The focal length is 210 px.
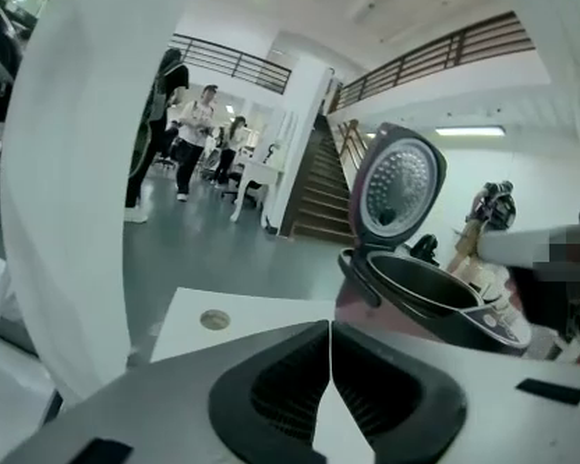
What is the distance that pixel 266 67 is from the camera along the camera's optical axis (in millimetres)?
4639

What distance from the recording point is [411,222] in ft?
1.544

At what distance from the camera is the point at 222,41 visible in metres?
4.113

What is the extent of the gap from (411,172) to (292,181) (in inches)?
78.93

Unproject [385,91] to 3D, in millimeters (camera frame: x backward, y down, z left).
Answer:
(-3098, -2597, -1672)

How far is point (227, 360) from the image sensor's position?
0.229ft

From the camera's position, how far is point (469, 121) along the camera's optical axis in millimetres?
2290

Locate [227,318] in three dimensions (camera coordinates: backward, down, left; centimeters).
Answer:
(-41.1, 17.4, 12.8)

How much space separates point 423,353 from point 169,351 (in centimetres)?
37.3

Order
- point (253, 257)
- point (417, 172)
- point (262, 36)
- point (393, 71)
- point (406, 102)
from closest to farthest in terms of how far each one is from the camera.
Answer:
point (417, 172) < point (253, 257) < point (406, 102) < point (393, 71) < point (262, 36)

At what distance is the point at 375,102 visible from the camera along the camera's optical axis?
11.163 feet

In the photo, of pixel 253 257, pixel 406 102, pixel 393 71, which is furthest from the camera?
pixel 393 71

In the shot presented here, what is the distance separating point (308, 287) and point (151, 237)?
54.65 inches

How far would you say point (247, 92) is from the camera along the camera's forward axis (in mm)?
4774

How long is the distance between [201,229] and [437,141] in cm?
410.8

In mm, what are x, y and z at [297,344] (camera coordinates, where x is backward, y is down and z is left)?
(-83, 47, -2)

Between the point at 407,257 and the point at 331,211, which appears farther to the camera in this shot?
the point at 331,211

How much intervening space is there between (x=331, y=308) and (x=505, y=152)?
11.682 ft

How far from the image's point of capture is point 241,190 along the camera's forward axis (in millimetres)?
2550

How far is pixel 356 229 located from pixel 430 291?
0.231 meters

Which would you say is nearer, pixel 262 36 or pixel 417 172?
pixel 417 172

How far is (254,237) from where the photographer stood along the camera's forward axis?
2328mm
